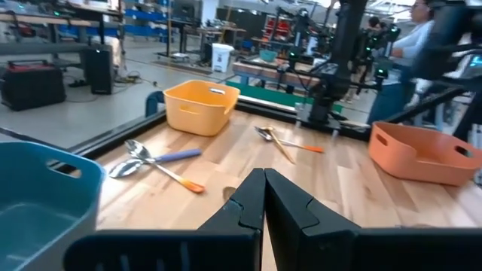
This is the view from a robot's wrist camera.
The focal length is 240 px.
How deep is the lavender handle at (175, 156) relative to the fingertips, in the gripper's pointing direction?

304 mm ahead.

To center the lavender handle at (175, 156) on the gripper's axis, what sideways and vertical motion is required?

To center the lavender handle at (175, 156) on the tool axis, the gripper moves 133 mm to the left and 127 mm down.

